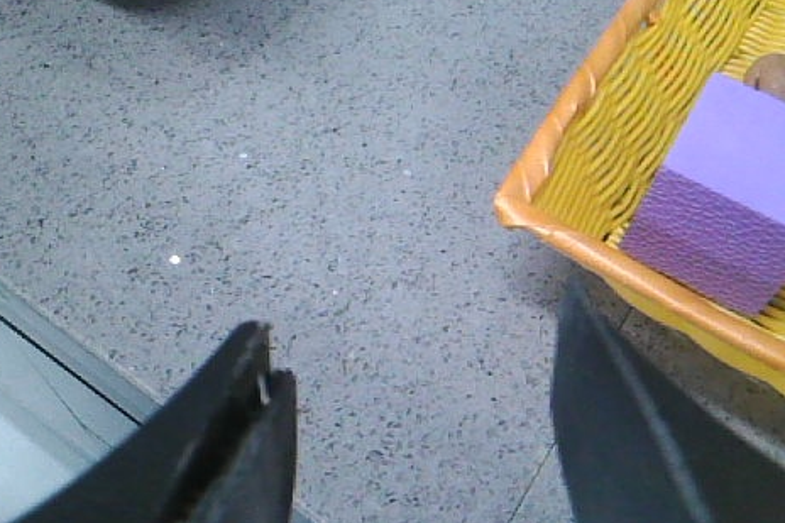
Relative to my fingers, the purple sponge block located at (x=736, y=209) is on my right.
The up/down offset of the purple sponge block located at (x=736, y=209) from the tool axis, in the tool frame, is 55 mm down.
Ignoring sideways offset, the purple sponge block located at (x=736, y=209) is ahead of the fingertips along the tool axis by 177 mm.
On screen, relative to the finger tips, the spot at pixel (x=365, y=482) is lower.
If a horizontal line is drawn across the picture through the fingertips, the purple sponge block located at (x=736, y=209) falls above it.
